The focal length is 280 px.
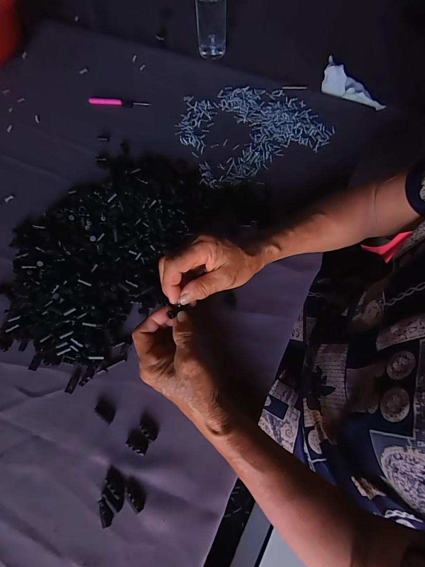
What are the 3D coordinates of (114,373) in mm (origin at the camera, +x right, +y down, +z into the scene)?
(-119, 109, 340)

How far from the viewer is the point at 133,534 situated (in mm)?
281

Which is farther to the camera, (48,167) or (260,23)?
(260,23)

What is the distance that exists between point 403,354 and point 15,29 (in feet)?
2.919

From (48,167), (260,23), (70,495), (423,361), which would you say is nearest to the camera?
(423,361)

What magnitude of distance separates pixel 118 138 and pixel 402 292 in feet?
1.618

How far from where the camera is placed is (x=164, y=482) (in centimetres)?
29.7

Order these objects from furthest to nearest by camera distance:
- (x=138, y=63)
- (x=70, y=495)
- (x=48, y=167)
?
(x=138, y=63)
(x=48, y=167)
(x=70, y=495)

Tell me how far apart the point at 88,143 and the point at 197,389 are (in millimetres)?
460

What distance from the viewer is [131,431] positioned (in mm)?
315

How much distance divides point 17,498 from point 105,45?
2.723 feet

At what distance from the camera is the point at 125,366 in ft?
1.126

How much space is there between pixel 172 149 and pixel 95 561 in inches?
21.62

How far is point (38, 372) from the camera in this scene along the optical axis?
0.343 m

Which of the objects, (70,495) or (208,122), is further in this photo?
(208,122)

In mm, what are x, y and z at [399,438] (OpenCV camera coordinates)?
(149, 124, 223)

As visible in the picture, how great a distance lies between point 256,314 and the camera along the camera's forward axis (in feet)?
1.204

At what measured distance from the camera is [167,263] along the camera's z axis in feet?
0.904

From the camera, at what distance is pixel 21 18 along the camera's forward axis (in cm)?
58.3

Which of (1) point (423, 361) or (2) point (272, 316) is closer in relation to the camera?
(1) point (423, 361)

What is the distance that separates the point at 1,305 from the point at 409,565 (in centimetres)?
49.3

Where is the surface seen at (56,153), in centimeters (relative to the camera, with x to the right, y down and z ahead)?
(-27.0, -22.5, 48.6)

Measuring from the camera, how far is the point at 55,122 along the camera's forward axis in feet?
1.688
